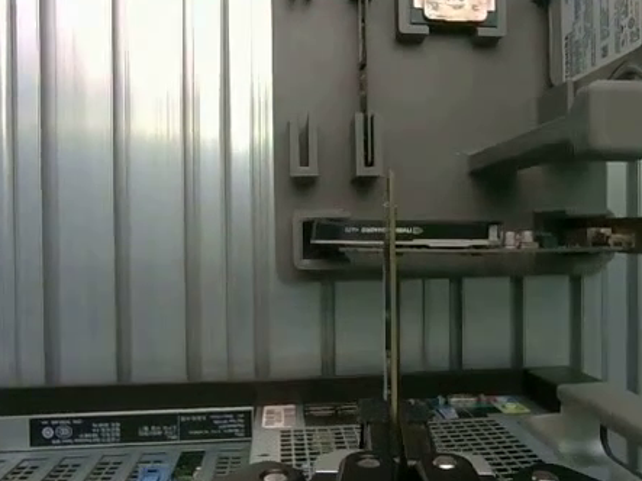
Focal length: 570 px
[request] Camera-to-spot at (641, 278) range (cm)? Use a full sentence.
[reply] In this image, the depth of the spot at (641, 278) is roughly 36.1 centimetres.
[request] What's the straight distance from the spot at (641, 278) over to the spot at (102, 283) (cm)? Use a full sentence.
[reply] The direct distance between the spot at (641, 278) and the spot at (102, 283) works out to 33.7 centimetres.
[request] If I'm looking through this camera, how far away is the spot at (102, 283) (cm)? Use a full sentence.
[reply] The spot at (102, 283) lies at roughly 33.5 centimetres from the camera.
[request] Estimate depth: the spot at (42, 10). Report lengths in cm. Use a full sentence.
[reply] The distance from the camera to the spot at (42, 10) comes out to 33.3 centimetres.
